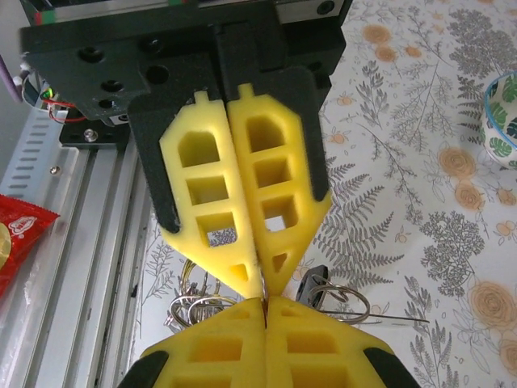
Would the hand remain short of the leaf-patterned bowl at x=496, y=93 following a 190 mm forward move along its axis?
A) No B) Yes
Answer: B) Yes
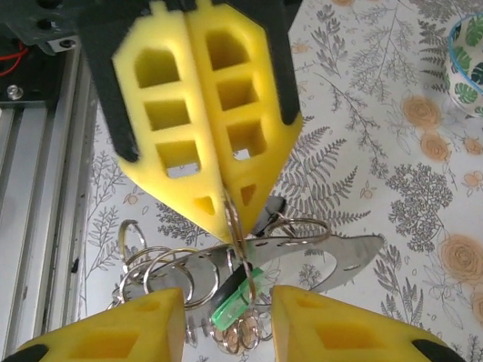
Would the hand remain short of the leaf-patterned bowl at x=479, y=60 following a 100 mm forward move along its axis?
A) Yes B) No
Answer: A) Yes
